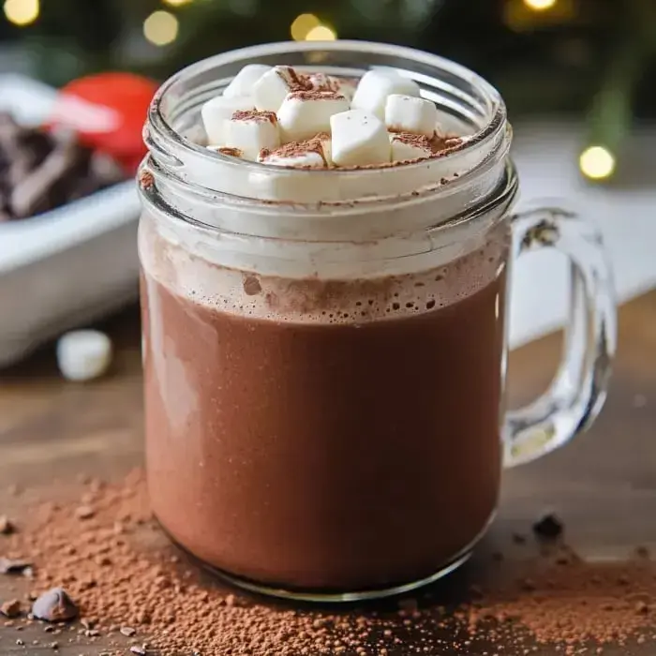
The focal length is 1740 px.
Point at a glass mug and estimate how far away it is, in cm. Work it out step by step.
Pixel: (345, 341)
Opposite edges: (330, 600), (360, 45)
Span in pixels = √((360 - 330)² + (600 - 45)²) = 556 px
Physical span ≈ 12.2 cm
Depth = focal length × physical span / span in pixels = 1740 × 12.2 / 556 = 38.2 cm
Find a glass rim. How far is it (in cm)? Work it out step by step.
Pixel: (334, 48)
Opposite edges: (151, 101), (502, 98)
Span in pixels = √((502 - 151)² + (101 - 98)²) = 351 px
Physical span ≈ 8.1 cm
Depth = focal length × physical span / span in pixels = 1740 × 8.1 / 351 = 40.2 cm
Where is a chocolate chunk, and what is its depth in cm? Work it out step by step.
Pixel: (54, 606)
Opposite edges: (32, 605), (77, 607)
Span in pixels = √((77 - 32)² + (607 - 605)²) = 45 px
Physical span ≈ 1.0 cm
Depth = focal length × physical span / span in pixels = 1740 × 1.0 / 45 = 38.7 cm
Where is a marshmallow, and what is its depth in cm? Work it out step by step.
Pixel: (308, 113)
Opposite edges: (280, 126), (344, 97)
Span in pixels = √((344 - 280)² + (126 - 97)²) = 70 px
Physical span ≈ 1.5 cm
Depth = focal length × physical span / span in pixels = 1740 × 1.5 / 70 = 37.3 cm
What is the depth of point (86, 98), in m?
0.58
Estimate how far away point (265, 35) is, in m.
0.62
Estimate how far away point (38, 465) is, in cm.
45.6
